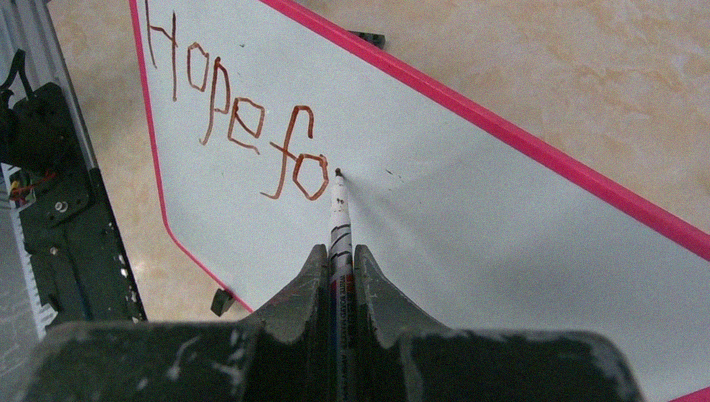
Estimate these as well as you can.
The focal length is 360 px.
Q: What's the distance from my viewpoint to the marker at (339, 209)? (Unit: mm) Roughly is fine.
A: 161
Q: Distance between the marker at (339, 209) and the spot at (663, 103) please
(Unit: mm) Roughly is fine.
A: 356
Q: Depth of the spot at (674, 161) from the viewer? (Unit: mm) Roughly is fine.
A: 323
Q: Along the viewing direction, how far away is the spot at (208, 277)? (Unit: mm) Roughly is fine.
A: 393
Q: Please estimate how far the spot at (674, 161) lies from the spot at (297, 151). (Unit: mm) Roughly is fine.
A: 343
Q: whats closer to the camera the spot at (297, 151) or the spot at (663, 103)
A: spot at (297, 151)
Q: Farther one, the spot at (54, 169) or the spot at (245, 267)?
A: spot at (54, 169)
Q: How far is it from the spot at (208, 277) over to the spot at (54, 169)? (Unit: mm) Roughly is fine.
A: 258
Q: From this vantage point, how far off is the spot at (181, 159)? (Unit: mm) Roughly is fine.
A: 281
